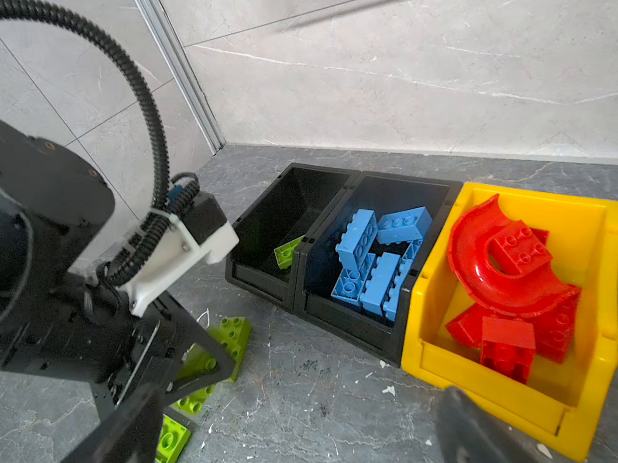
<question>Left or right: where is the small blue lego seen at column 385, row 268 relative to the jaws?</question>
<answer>Right</answer>
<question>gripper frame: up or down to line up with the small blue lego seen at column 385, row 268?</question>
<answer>Down</answer>
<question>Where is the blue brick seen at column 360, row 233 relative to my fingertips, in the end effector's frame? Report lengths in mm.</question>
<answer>70 millimeters to the right, 89 millimeters down, 248 millimeters forward</answer>
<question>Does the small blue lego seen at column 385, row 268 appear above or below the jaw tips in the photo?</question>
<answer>Above</answer>
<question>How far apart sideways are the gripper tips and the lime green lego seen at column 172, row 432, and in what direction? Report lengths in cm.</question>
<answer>3.3 centimeters to the left</answer>
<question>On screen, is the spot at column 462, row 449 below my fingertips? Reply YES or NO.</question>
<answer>YES</answer>
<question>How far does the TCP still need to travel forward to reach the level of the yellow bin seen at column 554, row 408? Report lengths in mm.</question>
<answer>70 millimeters</answer>
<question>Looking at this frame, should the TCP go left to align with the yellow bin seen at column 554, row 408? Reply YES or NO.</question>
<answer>NO</answer>
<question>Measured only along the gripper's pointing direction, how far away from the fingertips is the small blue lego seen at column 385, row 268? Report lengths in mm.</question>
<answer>218 millimeters</answer>
